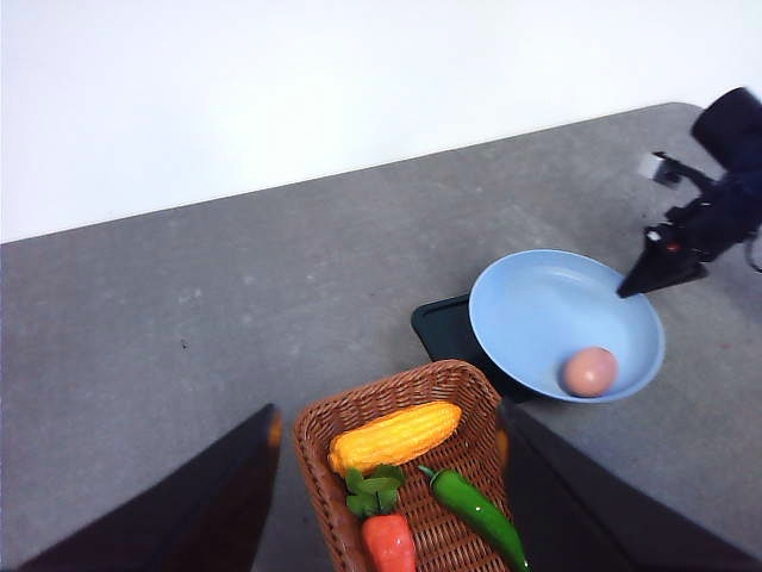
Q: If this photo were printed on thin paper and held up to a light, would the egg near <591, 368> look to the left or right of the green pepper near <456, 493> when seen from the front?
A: right
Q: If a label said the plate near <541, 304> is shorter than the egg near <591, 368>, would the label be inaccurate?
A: yes
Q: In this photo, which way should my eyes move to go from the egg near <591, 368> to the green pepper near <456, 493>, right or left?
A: left
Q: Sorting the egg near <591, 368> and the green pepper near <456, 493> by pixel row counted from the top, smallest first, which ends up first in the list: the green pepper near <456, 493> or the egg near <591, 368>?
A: the egg
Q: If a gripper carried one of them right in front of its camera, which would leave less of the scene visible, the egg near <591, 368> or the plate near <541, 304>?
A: the plate
